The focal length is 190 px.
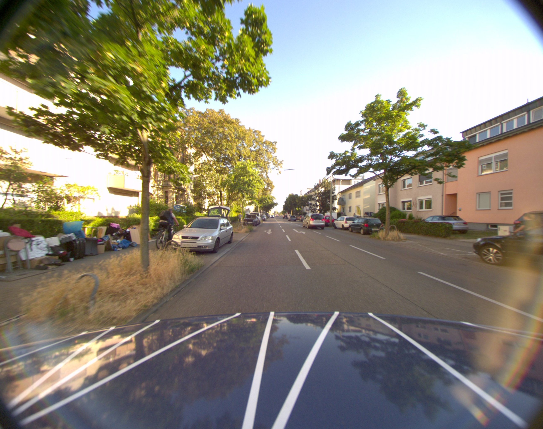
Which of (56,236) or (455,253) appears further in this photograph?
(455,253)

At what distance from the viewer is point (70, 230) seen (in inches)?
241

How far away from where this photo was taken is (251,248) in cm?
955

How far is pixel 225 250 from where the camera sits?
8.88 m

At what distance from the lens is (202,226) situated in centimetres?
885

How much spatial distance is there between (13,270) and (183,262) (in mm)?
4021

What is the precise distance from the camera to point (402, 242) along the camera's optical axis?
38.2 feet

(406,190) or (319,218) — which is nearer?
(319,218)

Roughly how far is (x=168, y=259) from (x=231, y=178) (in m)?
12.4

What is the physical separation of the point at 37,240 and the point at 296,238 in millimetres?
11143

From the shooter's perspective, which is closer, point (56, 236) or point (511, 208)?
point (56, 236)

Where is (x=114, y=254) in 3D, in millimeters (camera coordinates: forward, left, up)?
(7387, 6119, -1469)

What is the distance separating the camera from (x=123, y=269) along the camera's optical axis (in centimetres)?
432

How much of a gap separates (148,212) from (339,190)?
49926mm

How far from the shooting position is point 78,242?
638 cm

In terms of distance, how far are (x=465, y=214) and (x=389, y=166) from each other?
1485 cm

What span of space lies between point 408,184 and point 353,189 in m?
16.0

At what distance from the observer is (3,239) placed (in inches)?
188

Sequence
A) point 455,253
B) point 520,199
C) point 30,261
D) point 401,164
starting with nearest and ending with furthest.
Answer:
point 30,261, point 455,253, point 401,164, point 520,199

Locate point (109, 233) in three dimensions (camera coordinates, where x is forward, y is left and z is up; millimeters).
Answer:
(7872, 6718, -699)

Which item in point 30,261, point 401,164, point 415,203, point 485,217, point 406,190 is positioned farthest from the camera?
point 406,190

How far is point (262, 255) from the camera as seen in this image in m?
7.83

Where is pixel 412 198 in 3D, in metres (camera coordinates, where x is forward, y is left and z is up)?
(25.46, -18.67, 2.47)
